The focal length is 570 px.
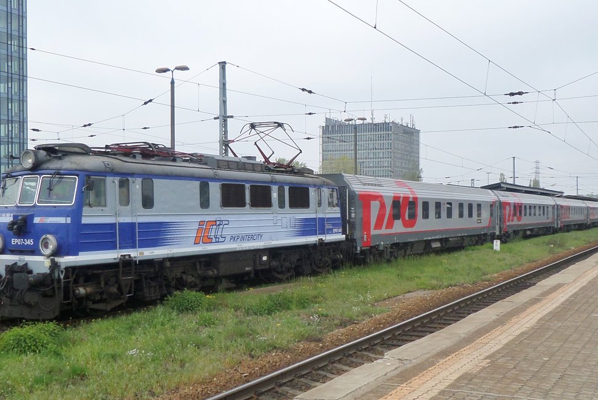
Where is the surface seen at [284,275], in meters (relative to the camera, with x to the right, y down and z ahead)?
(-0.46, 2.45, 18.66)

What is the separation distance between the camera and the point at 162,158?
47.6 feet

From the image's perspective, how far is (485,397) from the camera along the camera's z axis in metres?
6.95

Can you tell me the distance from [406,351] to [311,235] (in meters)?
9.74

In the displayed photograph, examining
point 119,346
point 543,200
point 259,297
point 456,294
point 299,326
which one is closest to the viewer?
point 119,346

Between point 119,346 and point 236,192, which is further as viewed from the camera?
point 236,192

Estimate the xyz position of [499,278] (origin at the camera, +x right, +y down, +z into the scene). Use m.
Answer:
(7.17, 2.80, 20.40)

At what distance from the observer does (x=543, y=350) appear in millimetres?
9245

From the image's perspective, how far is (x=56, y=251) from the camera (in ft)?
37.6

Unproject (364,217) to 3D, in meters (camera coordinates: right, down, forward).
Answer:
(2.52, 0.69, 21.89)

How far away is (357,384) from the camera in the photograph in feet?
25.6

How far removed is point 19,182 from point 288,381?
25.9 feet

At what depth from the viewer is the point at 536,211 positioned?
4307 centimetres

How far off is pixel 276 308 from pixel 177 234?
3.11m

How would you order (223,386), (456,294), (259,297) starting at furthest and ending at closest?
(456,294), (259,297), (223,386)

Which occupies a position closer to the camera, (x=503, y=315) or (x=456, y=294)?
(x=503, y=315)

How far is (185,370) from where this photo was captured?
323 inches

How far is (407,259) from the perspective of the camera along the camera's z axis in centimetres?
2355

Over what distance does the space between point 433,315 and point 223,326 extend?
4.83 meters

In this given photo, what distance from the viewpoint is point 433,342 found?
10340 mm

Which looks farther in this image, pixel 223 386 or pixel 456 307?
pixel 456 307

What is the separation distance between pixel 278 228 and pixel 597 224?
64108 mm

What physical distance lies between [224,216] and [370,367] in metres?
7.65
